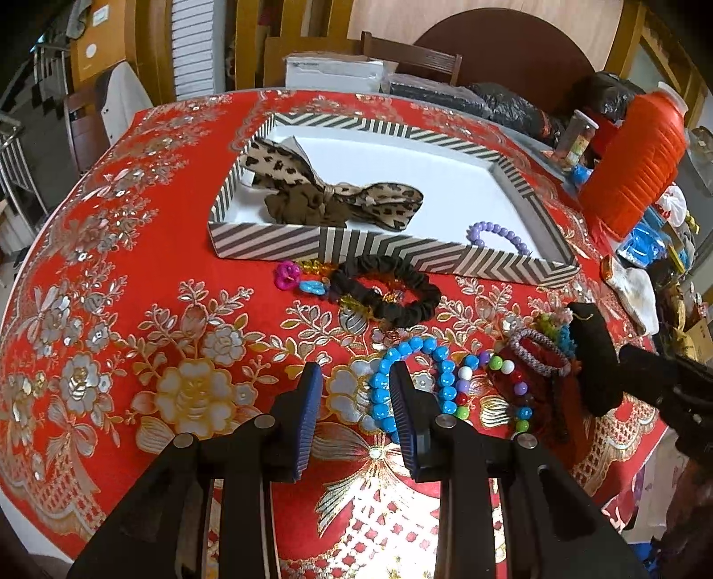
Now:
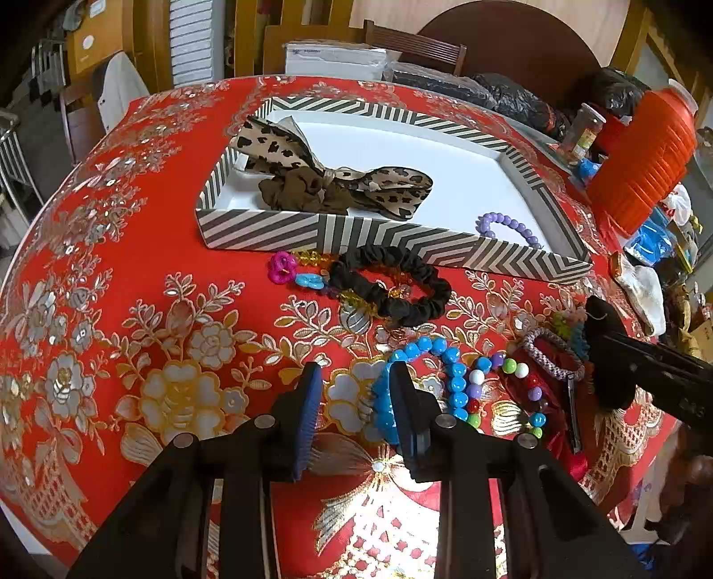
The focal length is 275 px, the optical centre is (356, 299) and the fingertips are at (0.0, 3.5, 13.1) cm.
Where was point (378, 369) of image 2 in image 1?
[375, 366]
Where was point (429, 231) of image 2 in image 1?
[420, 241]
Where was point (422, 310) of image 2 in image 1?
[414, 313]
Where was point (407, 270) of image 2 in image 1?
[400, 277]
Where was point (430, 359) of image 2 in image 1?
[422, 357]
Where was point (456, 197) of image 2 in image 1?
[448, 208]
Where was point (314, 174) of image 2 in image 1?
[316, 190]
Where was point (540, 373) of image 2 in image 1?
[525, 370]
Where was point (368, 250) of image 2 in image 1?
[365, 260]
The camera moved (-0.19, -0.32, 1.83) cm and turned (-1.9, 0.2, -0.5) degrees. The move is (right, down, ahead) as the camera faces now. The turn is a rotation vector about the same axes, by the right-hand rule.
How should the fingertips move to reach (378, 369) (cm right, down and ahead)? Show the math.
Match in image 1: (375, 366)
Lens distortion: too large to triangulate
Estimated depth ≈ 14.7 cm
Right of the camera ≈ 1.2 cm
Down from the camera ≈ 3.9 cm
Offset = (right, down, depth) - fingertips = (1.2, 3.9, 14.7) - (0.0, 3.5, 13.1) = (1.2, 0.4, 1.6) cm
Is that point where the fingertips would close? maybe
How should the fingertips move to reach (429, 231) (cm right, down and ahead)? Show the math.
Match in image 1: (420, 241)
Lens distortion: small
Without the rotation = (420, 241) rotated by (1.9, -0.2, 0.5) degrees = (420, 232)
Disparity in x = 420 - 429 = -9 px, too small to triangulate
Estimated depth ≈ 16.0 cm
Right of the camera ≈ 4.4 cm
Down from the camera ≈ -4.1 cm
Offset = (right, down, depth) - fingertips = (4.4, -4.1, 16.0) - (0.0, 3.5, 13.1) = (4.4, -7.6, 2.9) cm
Is that point where the fingertips would close? no
